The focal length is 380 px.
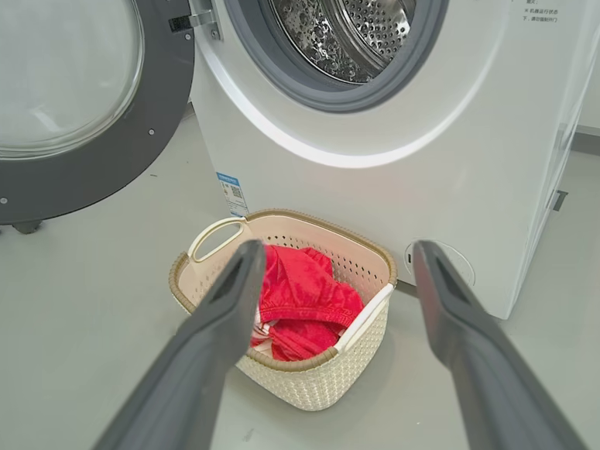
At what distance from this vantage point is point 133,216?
3.077 feet

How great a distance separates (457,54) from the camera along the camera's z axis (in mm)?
371

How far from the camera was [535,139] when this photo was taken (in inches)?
14.16

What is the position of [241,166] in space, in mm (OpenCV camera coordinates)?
(-107, -108, 697)

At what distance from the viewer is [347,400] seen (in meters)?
0.49

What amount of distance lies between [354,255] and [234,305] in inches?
18.96

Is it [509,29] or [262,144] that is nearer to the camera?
[509,29]

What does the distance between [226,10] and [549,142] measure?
439 mm

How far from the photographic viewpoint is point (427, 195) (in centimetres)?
47.5

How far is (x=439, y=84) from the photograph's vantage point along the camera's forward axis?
1.319 ft

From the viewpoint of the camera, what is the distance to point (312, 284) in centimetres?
51.4

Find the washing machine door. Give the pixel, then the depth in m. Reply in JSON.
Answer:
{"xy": [7, 187], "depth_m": 0.466}

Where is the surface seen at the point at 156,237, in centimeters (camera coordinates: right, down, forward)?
(-31.2, 2.6, 85.2)

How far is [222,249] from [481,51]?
1.391ft

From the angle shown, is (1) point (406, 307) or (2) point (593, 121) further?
(2) point (593, 121)

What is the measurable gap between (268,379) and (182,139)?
39.27 inches

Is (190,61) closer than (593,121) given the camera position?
Yes

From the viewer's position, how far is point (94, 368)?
0.60m
